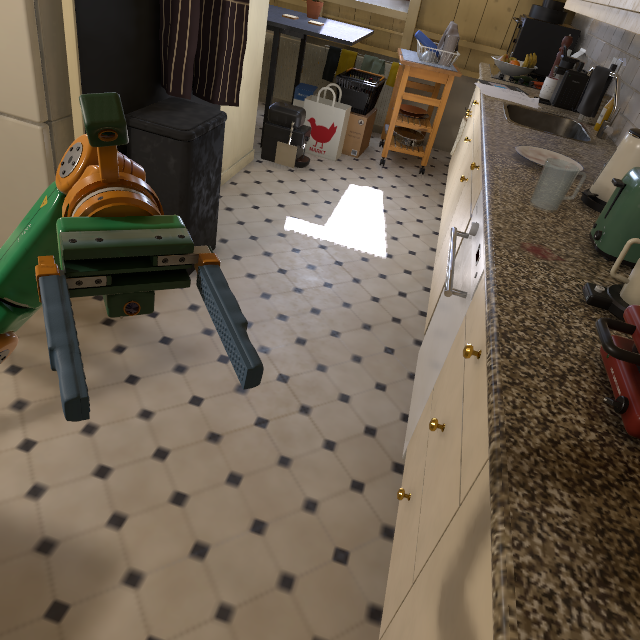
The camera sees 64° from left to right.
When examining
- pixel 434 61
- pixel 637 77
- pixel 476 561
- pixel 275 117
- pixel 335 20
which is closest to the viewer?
pixel 476 561

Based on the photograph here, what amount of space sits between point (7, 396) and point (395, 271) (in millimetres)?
1939

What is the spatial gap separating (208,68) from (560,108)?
1.844m

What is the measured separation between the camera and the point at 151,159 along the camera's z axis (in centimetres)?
209.4

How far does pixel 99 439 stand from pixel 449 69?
3.543m

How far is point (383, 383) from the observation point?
82.62 inches

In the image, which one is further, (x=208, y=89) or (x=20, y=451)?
(x=208, y=89)

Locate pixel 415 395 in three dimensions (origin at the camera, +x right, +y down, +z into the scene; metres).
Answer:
(0.336, 0.266, 1.806)

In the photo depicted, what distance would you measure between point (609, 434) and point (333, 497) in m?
1.053

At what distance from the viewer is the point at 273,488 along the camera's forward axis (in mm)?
1607

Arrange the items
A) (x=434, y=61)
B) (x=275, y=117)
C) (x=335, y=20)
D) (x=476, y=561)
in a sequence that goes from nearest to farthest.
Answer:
(x=476, y=561)
(x=275, y=117)
(x=434, y=61)
(x=335, y=20)

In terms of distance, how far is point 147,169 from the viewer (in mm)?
2123

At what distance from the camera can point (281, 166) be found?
3820 millimetres

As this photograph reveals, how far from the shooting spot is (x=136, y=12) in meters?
1.952

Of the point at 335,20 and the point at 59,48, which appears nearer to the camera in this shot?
the point at 59,48

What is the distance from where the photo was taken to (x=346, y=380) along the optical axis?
2071 millimetres

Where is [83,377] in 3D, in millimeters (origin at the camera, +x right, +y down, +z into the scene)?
(-118, 29, 256)

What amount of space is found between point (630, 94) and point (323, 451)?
204.6 cm

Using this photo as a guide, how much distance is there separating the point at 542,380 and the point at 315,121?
11.918 ft

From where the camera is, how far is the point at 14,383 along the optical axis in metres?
1.745

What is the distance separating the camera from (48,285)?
0.298 m

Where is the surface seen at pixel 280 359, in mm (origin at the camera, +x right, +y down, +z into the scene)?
(-161, 161, 2097)

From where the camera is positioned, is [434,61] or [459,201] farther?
[434,61]
